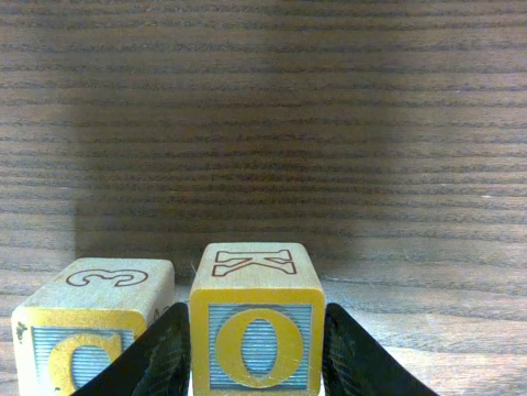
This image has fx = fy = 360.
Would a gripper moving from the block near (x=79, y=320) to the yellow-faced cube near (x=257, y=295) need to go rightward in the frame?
Yes
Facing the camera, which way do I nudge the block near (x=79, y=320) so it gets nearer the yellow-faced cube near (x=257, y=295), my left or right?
Left
